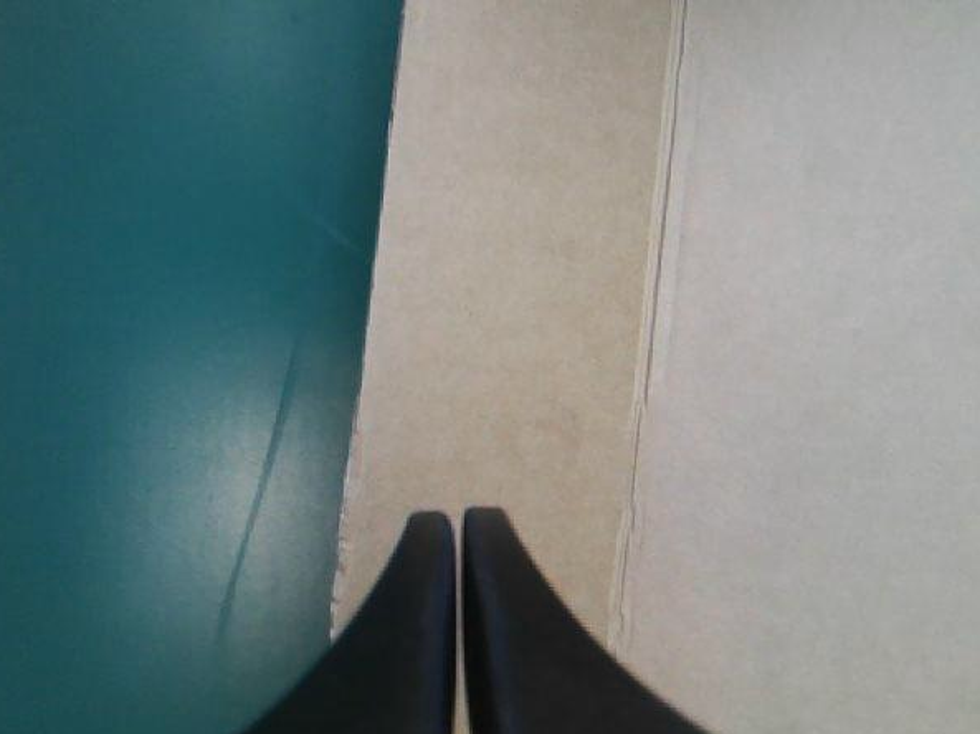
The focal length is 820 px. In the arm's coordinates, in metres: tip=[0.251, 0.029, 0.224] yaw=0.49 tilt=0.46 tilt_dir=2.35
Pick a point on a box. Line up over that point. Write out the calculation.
Box: pixel (521, 300)
Spot straight below the gripper: (518, 487)
Gap right in the picture ≈ 0.003 m
Gap up in the picture ≈ 0.061 m
Picture right, in the arm's axes = (cos(yaw), sin(yaw)) = (cos(0.49), sin(0.49)) = (0.882, 0.471)
Picture up, in the arm's axes = (-sin(yaw), cos(yaw)) = (-0.471, 0.882)
Move = gap right × picture right + gap up × picture up = 0.003 × (0.882, 0.471) + 0.061 × (-0.471, 0.882) = (-0.026, 0.055) m
Target = tip + move = (0.251, 0.029) + (-0.026, 0.055) = (0.225, 0.084) m
Length of the move = √((-0.026)² + 0.055²) = 0.061 m
Lined up before the move (within 0.02 m)? 0.061 ≥ 0.02, so no
